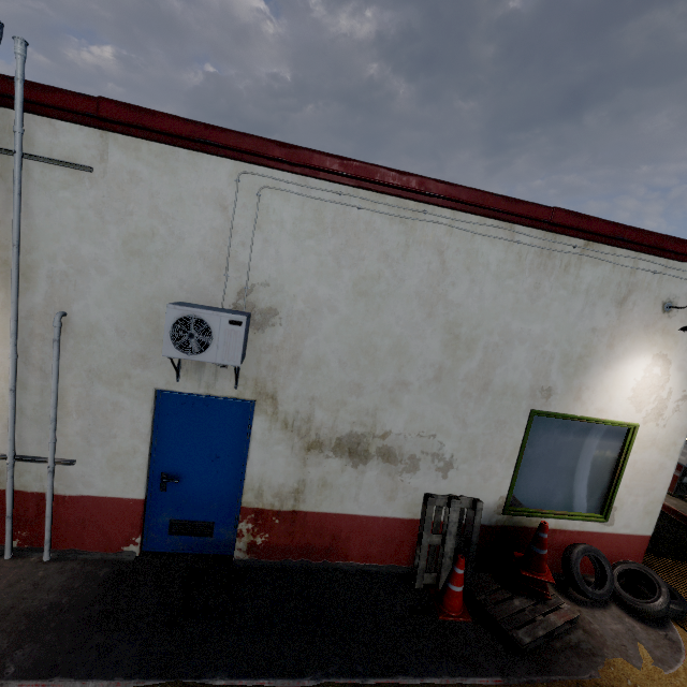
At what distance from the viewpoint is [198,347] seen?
3572 mm

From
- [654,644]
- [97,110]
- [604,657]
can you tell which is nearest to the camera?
[97,110]

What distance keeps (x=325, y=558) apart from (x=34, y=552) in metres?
3.50

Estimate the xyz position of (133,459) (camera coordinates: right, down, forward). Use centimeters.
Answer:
(-248, 137, 405)

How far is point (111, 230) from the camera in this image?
359 cm

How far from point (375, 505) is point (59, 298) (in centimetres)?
443

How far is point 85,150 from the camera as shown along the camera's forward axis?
343 cm

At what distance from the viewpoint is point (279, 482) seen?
436 centimetres

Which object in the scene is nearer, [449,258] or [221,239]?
[221,239]

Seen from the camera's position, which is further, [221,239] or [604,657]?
[604,657]

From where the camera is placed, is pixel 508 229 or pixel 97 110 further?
pixel 508 229

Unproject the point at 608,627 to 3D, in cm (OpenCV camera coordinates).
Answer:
(344, 369, 447)

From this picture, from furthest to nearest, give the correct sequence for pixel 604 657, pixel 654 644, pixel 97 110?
pixel 654 644, pixel 604 657, pixel 97 110

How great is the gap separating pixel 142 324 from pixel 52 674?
320 cm

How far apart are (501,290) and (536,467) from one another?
2.62m

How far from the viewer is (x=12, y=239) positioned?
3379mm

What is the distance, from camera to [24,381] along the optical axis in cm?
374

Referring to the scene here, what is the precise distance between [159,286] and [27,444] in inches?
92.7

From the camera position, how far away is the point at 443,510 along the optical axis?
4754 millimetres

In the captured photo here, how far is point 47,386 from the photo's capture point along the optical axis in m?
3.79

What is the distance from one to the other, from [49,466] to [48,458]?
0.28 ft

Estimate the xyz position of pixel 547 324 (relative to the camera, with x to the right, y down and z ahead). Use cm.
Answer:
(265, -24, 445)

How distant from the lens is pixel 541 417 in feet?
15.6
